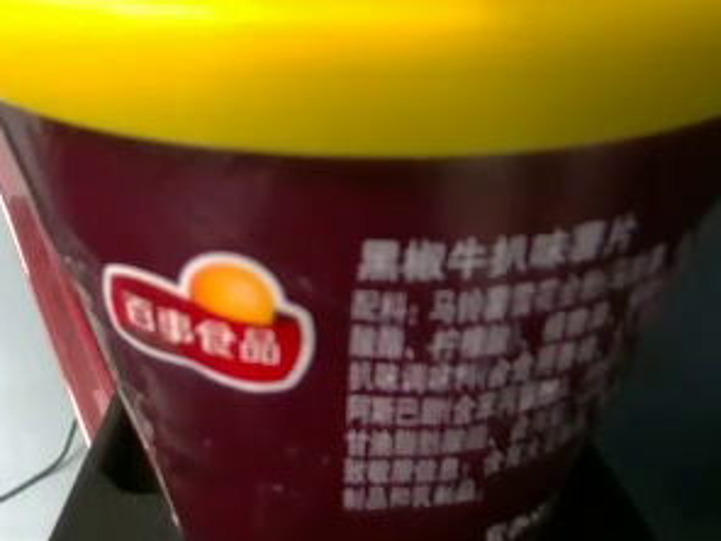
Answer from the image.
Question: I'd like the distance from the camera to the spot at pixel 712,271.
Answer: Its depth is about 34.5 centimetres.

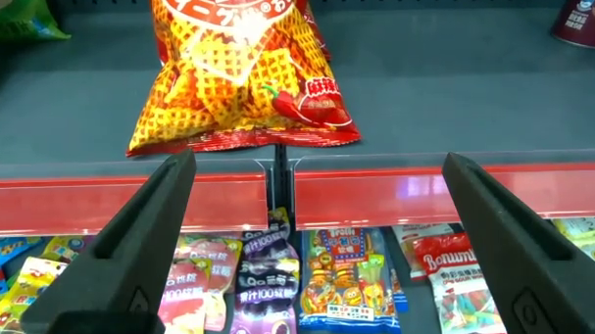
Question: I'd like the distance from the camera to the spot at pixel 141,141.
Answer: Its depth is about 19.3 centimetres.

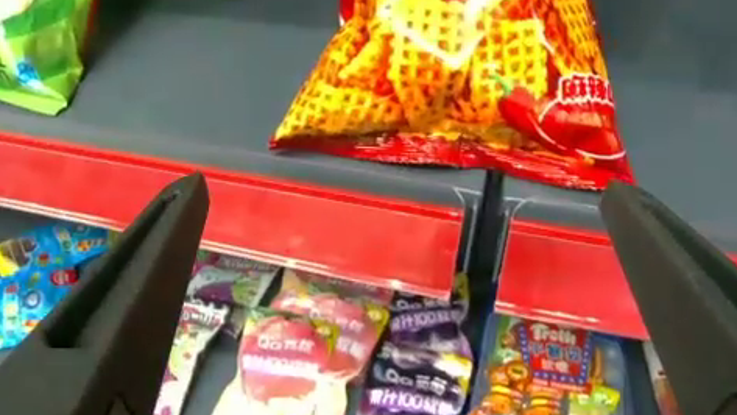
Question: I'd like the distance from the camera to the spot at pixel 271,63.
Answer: Its depth is about 28.7 centimetres.

